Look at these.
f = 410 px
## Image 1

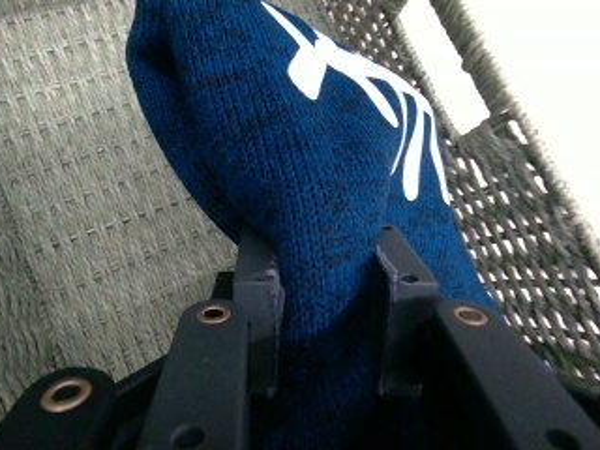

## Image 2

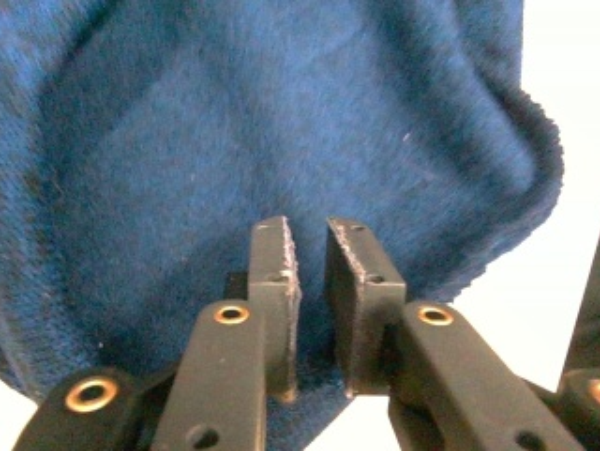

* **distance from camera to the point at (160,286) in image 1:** 25.0 cm
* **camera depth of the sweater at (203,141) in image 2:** 12.8 cm
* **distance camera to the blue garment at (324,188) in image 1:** 8.8 cm
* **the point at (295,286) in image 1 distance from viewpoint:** 8.4 cm
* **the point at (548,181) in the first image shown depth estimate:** 19.0 cm
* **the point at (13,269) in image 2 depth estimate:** 9.3 cm
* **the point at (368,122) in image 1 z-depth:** 10.5 cm
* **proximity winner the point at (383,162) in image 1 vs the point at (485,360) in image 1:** The point at (485,360) in image 1
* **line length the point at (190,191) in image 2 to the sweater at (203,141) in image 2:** 1.7 cm
